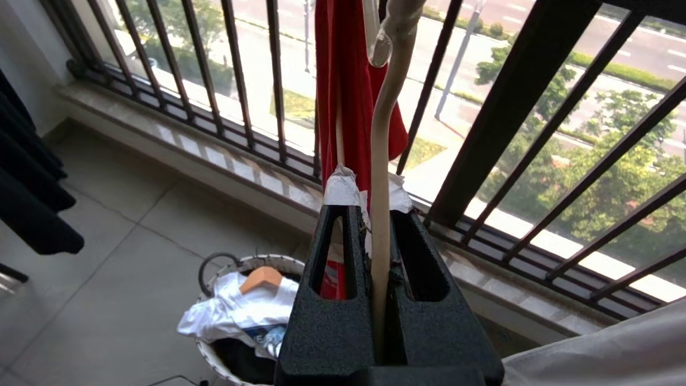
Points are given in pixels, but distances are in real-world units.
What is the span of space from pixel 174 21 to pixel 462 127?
0.915 meters

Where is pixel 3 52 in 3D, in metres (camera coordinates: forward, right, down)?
(1.396, -1.276, -0.528)

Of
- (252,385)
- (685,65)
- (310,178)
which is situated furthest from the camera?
(310,178)

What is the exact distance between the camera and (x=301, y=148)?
1354 millimetres

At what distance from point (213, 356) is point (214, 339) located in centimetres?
4.2

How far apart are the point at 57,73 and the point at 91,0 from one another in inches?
19.24

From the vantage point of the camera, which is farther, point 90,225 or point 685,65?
point 90,225

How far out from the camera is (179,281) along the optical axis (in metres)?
1.459

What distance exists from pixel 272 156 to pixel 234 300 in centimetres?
54.2

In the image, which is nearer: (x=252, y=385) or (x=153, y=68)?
(x=252, y=385)

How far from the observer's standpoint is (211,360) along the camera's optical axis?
98.2 cm

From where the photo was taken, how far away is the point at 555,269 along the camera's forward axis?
3.694 ft

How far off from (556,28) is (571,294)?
772 mm

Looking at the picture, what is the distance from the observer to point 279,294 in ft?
3.501

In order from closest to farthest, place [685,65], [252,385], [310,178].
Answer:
[685,65] → [252,385] → [310,178]

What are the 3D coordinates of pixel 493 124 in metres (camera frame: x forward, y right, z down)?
(0.882, 0.341, -0.156)

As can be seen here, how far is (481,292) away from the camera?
3.813 feet

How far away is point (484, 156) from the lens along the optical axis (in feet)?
3.148

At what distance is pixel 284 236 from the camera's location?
61.98 inches

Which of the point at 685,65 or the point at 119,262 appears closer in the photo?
the point at 685,65

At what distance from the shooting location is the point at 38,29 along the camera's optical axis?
1.412m

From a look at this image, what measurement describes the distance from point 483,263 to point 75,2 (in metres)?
1.661

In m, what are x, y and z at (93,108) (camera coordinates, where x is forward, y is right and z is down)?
(1.598, -1.063, -0.361)
